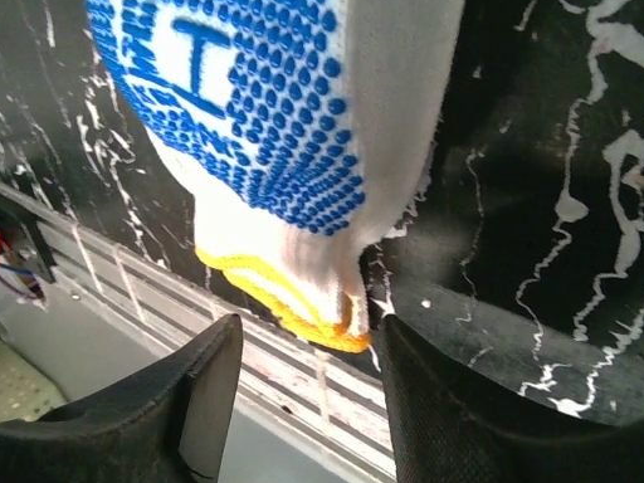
[request] How much distance separates the camera from the point at column 183, row 35?
[reply] Around 10.5 centimeters
[request] What depth would a depth sensor at the camera report for the point at column 162, row 444?
[reply] Around 7.7 centimeters
[request] What's the as-the-crow-flies distance from the point at column 25, row 69 to the point at column 162, row 444?
[reply] Around 25.4 centimeters
